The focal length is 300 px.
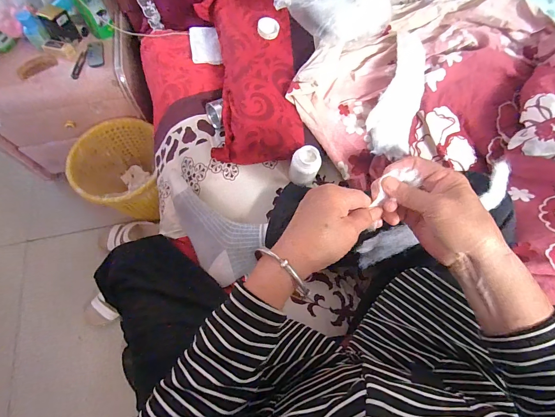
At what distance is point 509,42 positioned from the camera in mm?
578

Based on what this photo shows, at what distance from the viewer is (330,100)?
0.55m

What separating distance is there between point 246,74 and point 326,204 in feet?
1.17

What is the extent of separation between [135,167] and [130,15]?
1.425 ft

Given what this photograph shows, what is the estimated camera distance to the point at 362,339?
37.3 centimetres

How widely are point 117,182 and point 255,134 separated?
0.62 meters

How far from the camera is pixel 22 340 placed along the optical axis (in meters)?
0.93

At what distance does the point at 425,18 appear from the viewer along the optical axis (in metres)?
0.57

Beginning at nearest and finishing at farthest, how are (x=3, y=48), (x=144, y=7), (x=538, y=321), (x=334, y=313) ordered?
(x=538, y=321)
(x=334, y=313)
(x=144, y=7)
(x=3, y=48)

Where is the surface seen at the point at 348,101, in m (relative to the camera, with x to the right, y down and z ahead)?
(0.133, -0.201, 0.557)

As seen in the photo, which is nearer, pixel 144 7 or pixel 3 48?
pixel 144 7

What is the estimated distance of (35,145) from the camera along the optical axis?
0.96m

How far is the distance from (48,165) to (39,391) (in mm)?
728

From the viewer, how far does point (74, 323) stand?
1.00 m

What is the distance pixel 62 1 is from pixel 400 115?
93.3cm

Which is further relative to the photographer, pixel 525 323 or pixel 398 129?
pixel 398 129

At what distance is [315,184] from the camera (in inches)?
23.55

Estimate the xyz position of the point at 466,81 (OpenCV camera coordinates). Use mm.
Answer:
(343, -231, 539)

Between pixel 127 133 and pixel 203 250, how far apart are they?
2.001ft

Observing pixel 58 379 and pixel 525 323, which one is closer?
pixel 525 323

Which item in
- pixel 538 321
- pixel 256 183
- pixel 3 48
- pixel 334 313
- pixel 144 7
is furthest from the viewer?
pixel 3 48

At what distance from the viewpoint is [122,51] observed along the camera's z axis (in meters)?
0.79

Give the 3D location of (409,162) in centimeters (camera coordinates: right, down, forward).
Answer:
(14.2, -5.0, 32.0)
